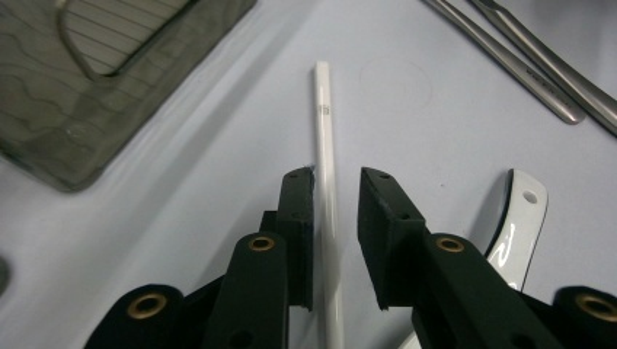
Hey, which is nearer the camera, the white chopstick located at <325, 166> or the point at <41, 70>? Reply in plain English.
Between the white chopstick located at <325, 166> and the point at <41, 70>, the lens is nearest to the point at <41, 70>.
Tell me: the point at <291, 233> or the point at <40, 246>, which is nearer the camera? Reply in plain English.
Of the point at <291, 233> and the point at <40, 246>, the camera is closer to the point at <291, 233>.
So how far is the white chopstick located at <325, 166> from the point at <291, 233> in cm? Reply in plain English.
The vector from the white chopstick located at <325, 166> to the point at <291, 233> has a length of 6.9 centimetres.
So how far away from us is the point at <395, 18> in this picture in cm? Reply in plain English.
The point at <395, 18> appears at a camera distance of 19.1 centimetres.
Please report the distance between the lens and the point at <195, 262>. Measure in cm. Reply in plain English.
Relative to the camera, the point at <195, 262> sits at a depth of 11.9 centimetres.
